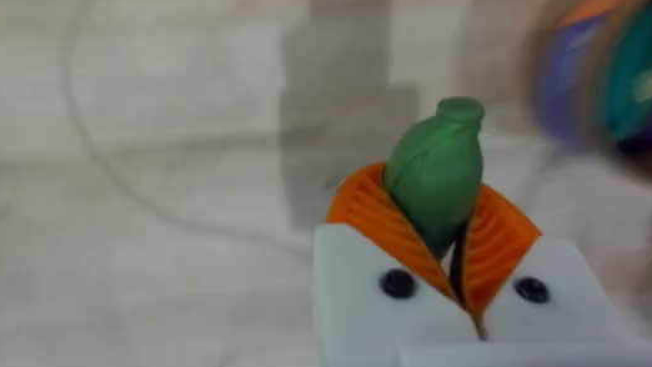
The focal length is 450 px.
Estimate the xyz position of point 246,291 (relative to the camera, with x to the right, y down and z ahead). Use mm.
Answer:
(-70, 95, 397)

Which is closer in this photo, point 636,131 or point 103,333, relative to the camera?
point 636,131

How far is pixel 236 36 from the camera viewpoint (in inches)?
14.12

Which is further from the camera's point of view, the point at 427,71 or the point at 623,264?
the point at 623,264

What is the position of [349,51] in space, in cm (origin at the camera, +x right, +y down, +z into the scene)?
(1.8, -10.6, 36.7)

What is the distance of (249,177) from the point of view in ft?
1.25

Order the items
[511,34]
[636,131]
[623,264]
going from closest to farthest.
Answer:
[636,131] → [511,34] → [623,264]

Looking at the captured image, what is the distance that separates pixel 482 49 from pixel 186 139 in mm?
251

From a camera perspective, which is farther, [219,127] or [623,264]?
[623,264]

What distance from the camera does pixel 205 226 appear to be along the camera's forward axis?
15.15 inches

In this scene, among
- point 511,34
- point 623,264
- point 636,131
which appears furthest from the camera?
point 623,264

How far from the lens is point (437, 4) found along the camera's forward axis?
0.36 m

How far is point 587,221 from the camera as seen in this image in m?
0.41

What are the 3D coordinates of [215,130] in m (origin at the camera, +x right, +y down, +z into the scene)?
(-0.091, -0.044, 0.372)

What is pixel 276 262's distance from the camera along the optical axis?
1.295 ft

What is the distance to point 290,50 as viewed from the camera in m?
0.36

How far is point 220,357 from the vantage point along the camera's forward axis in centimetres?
40.6

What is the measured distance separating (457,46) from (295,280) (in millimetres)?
237

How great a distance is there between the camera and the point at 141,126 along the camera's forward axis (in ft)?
1.20

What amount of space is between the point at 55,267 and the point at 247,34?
256mm

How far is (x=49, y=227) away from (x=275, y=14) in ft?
0.85

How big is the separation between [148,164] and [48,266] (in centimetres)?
12.5

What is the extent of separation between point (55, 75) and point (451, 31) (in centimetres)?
31.9
